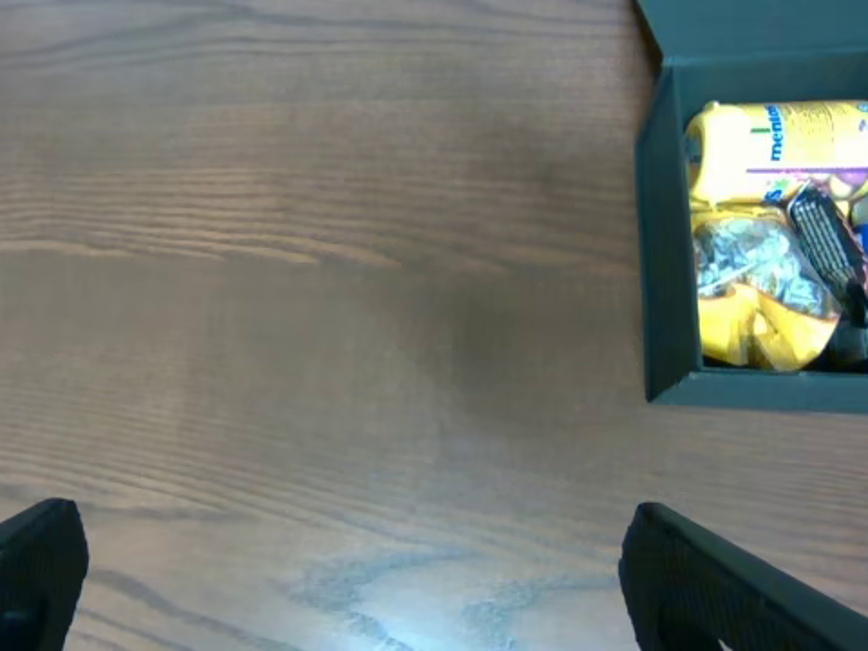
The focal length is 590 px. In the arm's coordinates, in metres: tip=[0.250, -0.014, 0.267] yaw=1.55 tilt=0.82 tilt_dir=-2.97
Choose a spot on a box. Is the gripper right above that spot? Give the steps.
Box: pixel (751, 51)
Going straight down, the gripper lands at: (440, 535)
Offset right in the image ≈ 0.188 m
Offset up in the image ≈ 0.253 m
Image right, in the arm's axes = (cos(yaw), sin(yaw)) = (cos(1.55), sin(1.55)) = (0.021, 1.000)
Image up, in the arm's axes = (-sin(yaw), cos(yaw)) = (-1.000, 0.021)
Move = offset right × image right + offset up × image up = 0.188 × (0.021, 1.000) + 0.253 × (-1.000, 0.021) = (-0.249, 0.193) m
Target = tip + move = (0.250, -0.014) + (-0.249, 0.193) = (0.001, 0.179) m
Distance to move = √((-0.249)² + 0.193²) = 0.315 m
Lined up (within 0.02 m)? 0.315 ≥ 0.02, so no
